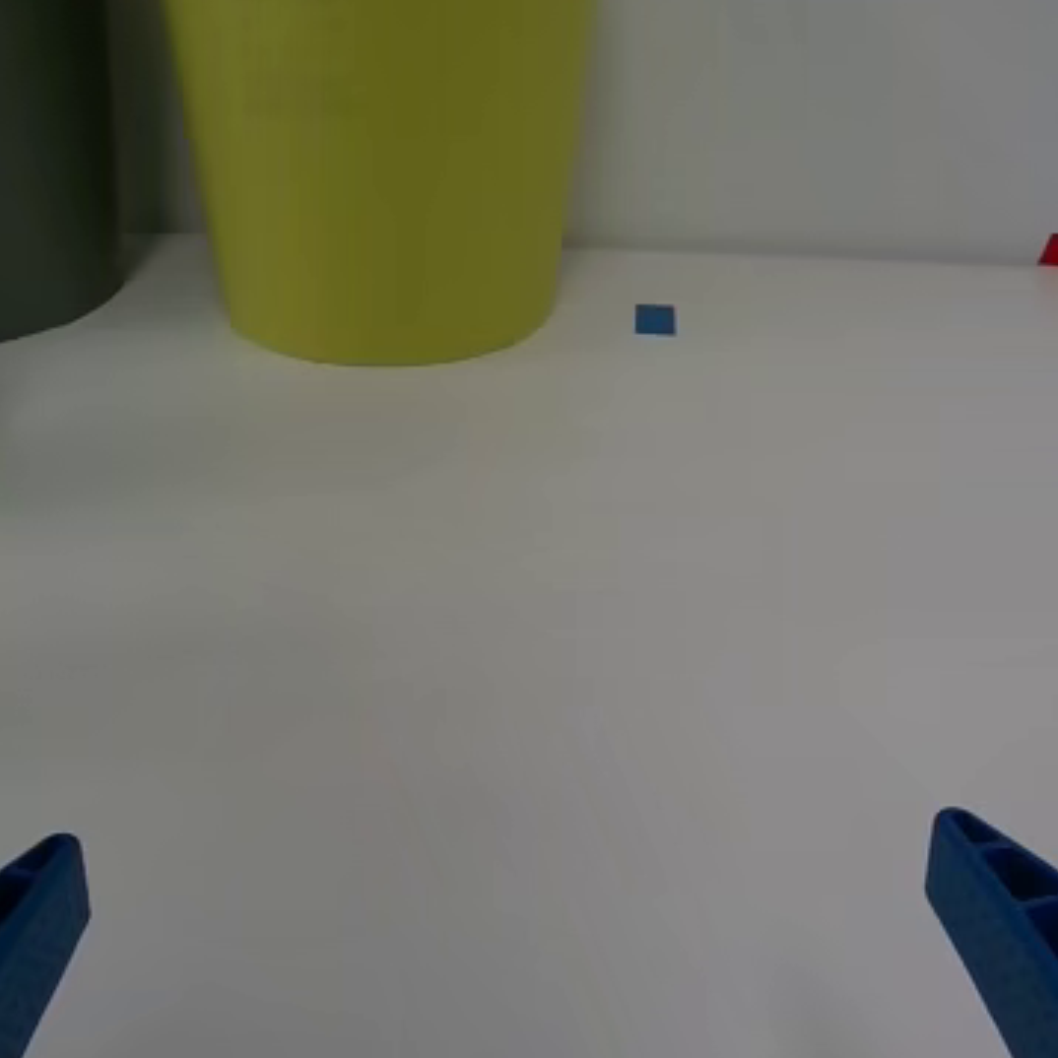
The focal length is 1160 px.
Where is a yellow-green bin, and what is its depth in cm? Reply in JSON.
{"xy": [379, 22], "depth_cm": 42.2}
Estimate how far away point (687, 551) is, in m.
0.38
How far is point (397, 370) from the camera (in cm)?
49.9
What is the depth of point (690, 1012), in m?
0.24
